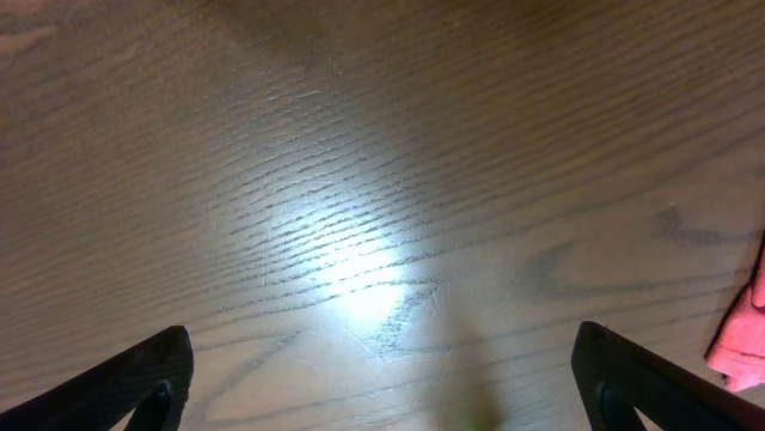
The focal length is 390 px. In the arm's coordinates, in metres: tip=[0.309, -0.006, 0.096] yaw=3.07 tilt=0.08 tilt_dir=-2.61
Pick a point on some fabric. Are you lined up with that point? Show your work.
Fabric: pixel (736, 352)
Going straight down, the gripper lands at: (366, 203)
Gap right in the image ≈ 0.230 m
Gap up in the image ≈ -0.102 m
Image right, in the arm's axes = (cos(yaw), sin(yaw)) = (cos(3.07), sin(3.07)) = (-0.997, 0.072)
Image up, in the arm's axes = (-sin(yaw), cos(yaw)) = (-0.072, -0.997)
Move = gap right · image right + gap up · image up = 0.230 · (-0.997, 0.072) + (-0.102) · (-0.072, -0.997) = (-0.222, 0.118) m
Target = tip + move = (0.309, -0.006) + (-0.222, 0.118) = (0.087, 0.112) m
Length of the move = √((-0.222)² + 0.118²) = 0.251 m
Lined up (within 0.02 m)? 0.251 ≥ 0.02, so no
